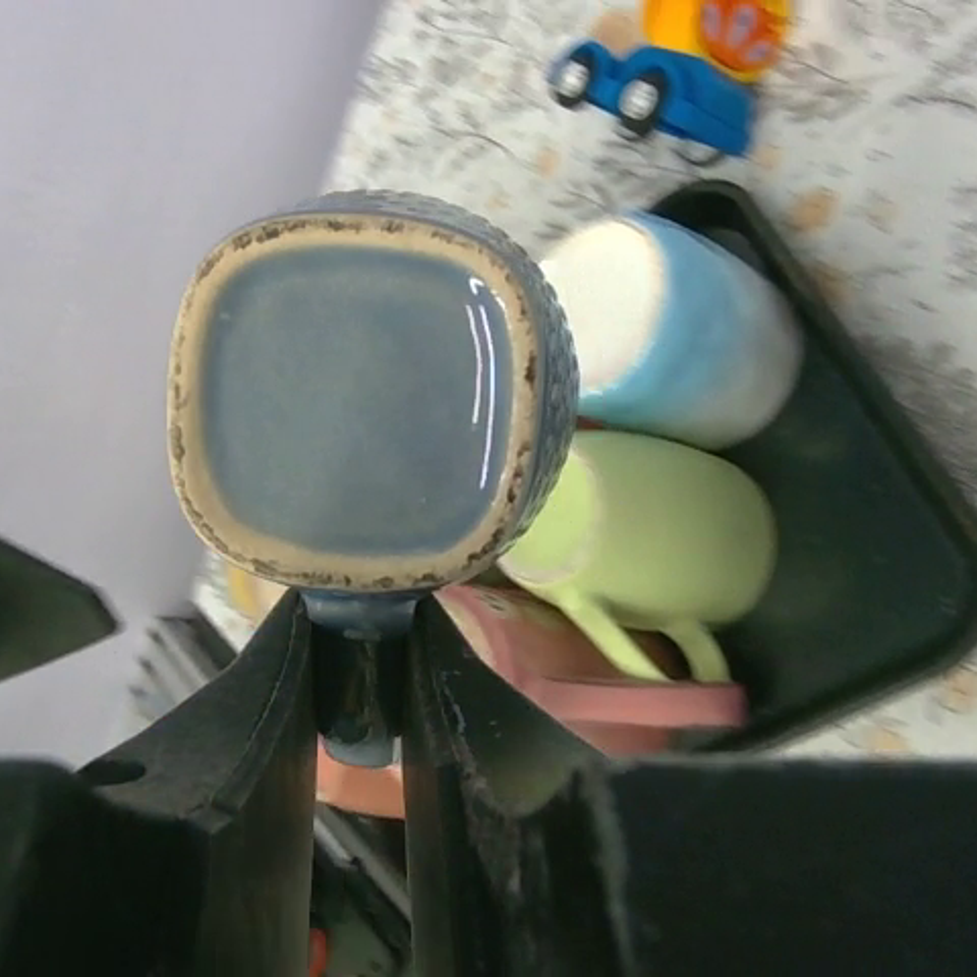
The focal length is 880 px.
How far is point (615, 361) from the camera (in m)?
0.333
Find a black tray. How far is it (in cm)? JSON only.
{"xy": [870, 615], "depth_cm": 33.3}
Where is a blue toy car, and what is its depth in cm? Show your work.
Location: (660, 90)
Edge pixels: (549, 75), (752, 111)
Span in the image = √((752 − 549)² + (111 − 75)²) = 206 px
True span ≈ 9.6 cm
Depth = focal length × true span ÷ span in the image = 880 × 9.6 ÷ 206 = 41.0 cm
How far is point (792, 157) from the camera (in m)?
0.387
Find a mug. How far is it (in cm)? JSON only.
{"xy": [684, 330], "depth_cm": 32.6}
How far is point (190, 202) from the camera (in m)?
0.692
